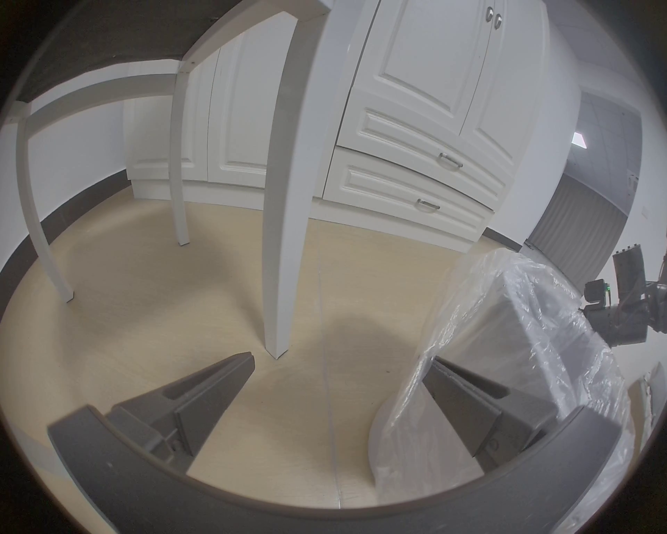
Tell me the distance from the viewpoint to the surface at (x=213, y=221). 48 cm.
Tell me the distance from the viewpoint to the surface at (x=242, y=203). 58 cm.
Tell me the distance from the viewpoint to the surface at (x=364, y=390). 24 cm.
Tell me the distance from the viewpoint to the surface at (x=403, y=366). 28 cm.
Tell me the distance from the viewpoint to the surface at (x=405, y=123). 43 cm.
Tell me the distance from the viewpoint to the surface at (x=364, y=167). 53 cm.
